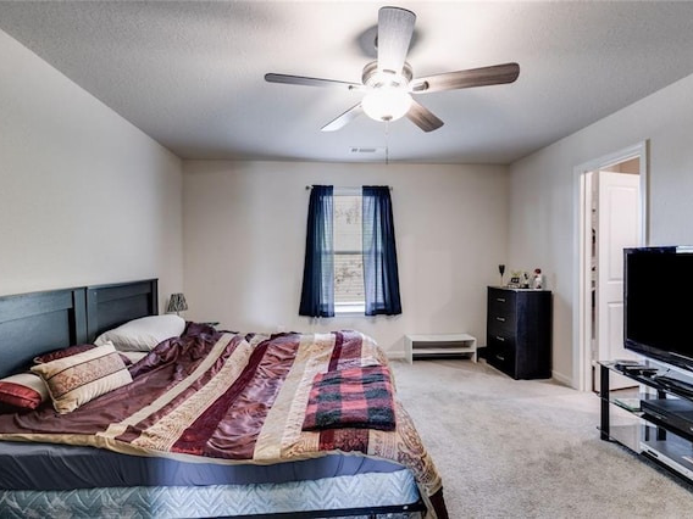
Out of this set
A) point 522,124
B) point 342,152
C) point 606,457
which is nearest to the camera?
point 606,457

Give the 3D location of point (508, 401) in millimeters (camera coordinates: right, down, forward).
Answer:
(1498, 1319, 3415)

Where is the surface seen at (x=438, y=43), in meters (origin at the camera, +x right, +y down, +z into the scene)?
(0.53, -1.25, 2.12)

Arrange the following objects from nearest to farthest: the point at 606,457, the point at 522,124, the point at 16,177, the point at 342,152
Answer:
the point at 16,177 < the point at 606,457 < the point at 522,124 < the point at 342,152

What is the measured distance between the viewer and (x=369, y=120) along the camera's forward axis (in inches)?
133

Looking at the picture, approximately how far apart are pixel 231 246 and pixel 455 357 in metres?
3.29

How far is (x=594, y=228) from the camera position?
369cm

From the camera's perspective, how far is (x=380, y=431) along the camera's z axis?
1637 mm

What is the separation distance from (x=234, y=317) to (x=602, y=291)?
4137 mm

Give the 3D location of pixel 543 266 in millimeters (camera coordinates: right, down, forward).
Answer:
(2284, 78, 4274)

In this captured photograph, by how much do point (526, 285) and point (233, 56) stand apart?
3.90m

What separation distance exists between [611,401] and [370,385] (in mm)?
1846

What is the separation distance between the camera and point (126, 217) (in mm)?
3271

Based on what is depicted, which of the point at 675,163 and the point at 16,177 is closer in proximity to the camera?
the point at 16,177

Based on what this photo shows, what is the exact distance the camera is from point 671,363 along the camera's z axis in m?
2.38

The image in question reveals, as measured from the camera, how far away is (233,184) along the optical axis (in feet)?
15.4

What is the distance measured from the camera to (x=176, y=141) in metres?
3.91

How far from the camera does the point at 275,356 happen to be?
2.83 meters

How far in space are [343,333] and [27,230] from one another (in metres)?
2.37

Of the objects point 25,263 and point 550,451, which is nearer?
point 25,263

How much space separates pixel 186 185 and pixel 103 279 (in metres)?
2.09

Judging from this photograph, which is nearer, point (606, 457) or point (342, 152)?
point (606, 457)

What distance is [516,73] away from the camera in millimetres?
1824
